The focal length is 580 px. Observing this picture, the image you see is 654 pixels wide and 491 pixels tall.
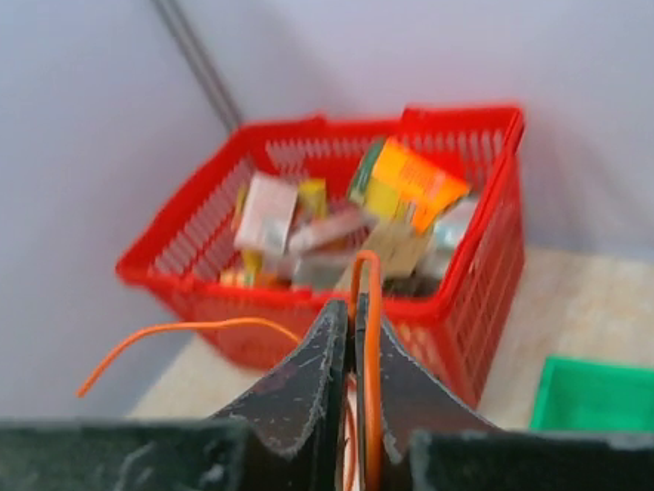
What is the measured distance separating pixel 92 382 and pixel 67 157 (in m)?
0.326

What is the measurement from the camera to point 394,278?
66.1 centimetres

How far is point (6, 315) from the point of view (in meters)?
0.786

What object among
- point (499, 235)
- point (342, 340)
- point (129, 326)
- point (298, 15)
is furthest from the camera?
point (129, 326)

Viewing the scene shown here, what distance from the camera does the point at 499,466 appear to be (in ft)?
0.105

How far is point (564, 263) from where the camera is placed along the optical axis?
30.47 inches

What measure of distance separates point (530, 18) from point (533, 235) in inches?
13.11

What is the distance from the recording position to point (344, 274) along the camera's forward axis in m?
0.762

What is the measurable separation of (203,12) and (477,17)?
44.8 cm

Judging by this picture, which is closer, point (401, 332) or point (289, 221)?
point (401, 332)

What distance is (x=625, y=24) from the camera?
0.550 m

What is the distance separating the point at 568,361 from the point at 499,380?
12.2 centimetres

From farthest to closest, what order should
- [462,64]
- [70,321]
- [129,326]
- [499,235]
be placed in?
[129,326] > [70,321] > [462,64] > [499,235]

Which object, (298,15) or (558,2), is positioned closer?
(558,2)

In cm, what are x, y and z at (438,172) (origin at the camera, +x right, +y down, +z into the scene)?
(14.8, -9.7, 75.6)

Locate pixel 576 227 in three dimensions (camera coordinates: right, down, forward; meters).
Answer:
(0.342, -0.025, 0.771)

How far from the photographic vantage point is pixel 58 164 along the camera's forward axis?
810 mm

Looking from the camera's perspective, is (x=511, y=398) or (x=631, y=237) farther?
(x=631, y=237)

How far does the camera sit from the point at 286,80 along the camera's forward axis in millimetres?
893

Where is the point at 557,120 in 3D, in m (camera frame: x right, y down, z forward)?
(0.276, -0.150, 0.673)

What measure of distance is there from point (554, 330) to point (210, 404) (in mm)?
481

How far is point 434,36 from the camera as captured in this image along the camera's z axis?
687 millimetres

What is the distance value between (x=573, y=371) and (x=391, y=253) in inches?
9.42
